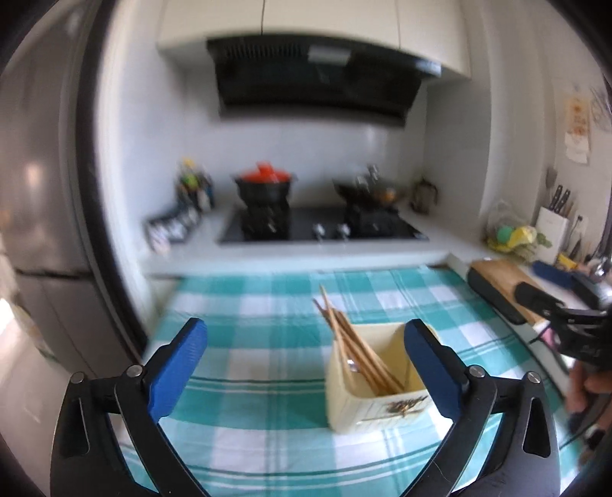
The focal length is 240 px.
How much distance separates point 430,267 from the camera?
0.732 m

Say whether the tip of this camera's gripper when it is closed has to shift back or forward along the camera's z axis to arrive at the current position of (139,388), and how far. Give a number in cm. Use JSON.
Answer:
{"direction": "back", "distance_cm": 7.2}

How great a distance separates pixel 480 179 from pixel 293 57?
35.15 inches

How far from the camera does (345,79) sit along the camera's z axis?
0.787m

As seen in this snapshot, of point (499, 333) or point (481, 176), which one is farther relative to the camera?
point (481, 176)

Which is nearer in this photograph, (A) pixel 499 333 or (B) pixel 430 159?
(A) pixel 499 333

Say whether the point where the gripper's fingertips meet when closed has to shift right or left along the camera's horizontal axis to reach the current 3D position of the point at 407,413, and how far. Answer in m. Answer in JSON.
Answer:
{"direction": "right", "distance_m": 0.143}

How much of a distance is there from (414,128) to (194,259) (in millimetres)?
1240

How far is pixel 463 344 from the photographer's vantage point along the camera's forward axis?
16.58 inches

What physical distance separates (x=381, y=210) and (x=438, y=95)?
774 mm

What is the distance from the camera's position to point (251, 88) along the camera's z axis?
0.785 meters

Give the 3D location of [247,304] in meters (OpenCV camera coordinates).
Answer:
(-0.138, 0.125, 0.558)

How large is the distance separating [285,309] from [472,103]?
1110 mm

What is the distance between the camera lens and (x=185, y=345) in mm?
91

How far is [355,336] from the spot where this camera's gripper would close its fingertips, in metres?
0.214

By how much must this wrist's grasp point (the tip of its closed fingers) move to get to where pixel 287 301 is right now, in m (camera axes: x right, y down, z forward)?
(-0.042, 0.085, 0.442)

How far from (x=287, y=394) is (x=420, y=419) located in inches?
9.11

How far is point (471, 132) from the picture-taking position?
2.409 feet

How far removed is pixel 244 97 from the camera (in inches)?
31.87

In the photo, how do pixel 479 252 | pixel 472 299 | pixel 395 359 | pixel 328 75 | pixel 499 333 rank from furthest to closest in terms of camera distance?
pixel 328 75 → pixel 479 252 → pixel 472 299 → pixel 499 333 → pixel 395 359

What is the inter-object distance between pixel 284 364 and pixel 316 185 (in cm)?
93.7

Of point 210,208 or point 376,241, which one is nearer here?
point 376,241

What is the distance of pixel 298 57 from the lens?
2.232 ft

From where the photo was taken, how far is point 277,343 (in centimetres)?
45.0

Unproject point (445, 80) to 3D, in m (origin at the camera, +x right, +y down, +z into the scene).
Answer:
(0.685, -0.835, 0.759)

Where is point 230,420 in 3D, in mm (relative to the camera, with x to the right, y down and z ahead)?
(-115, 262, 289)

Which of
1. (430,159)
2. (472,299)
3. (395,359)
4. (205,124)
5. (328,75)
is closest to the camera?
(395,359)
